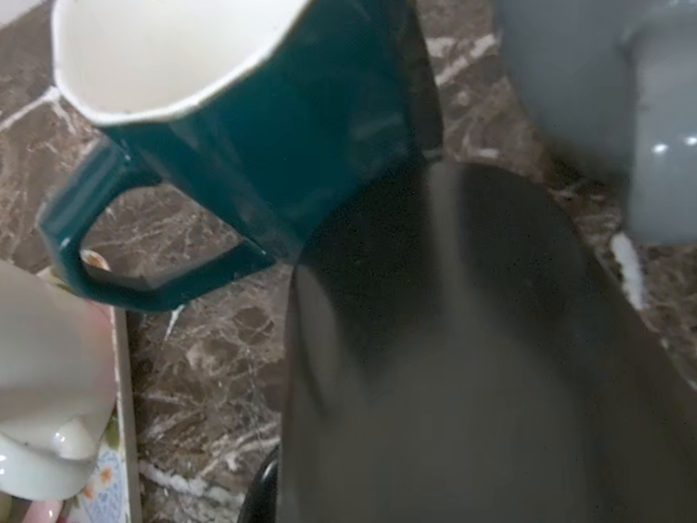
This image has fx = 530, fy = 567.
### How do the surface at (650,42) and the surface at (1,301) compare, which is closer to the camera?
The surface at (650,42).

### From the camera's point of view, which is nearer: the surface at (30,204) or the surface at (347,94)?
The surface at (347,94).

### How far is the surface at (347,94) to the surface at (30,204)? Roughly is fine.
259 millimetres.

